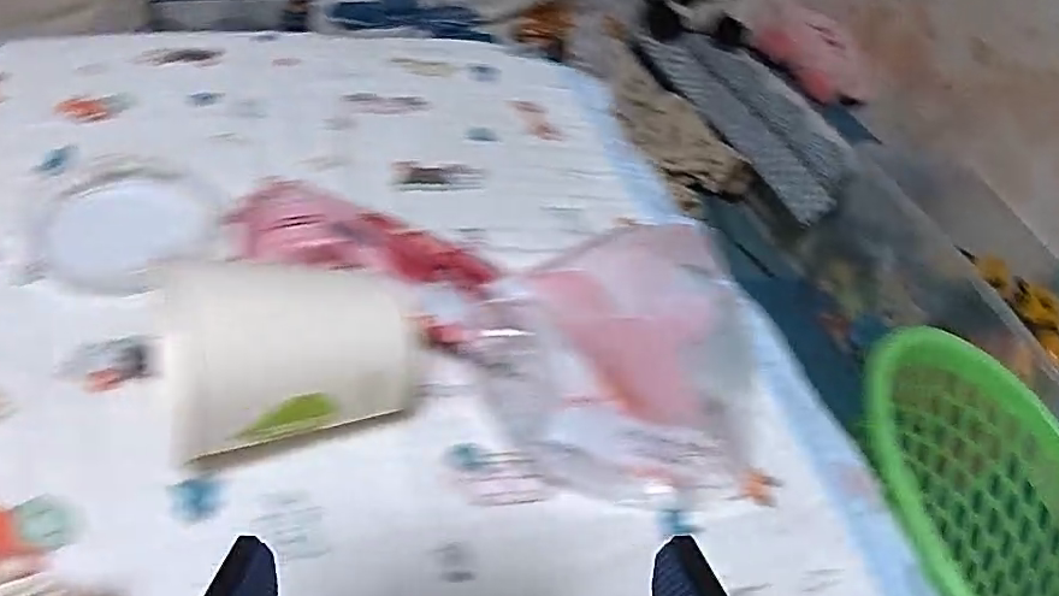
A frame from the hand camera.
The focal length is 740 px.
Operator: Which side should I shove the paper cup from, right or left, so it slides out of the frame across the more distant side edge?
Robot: left
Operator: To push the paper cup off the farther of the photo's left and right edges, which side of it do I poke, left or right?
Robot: left
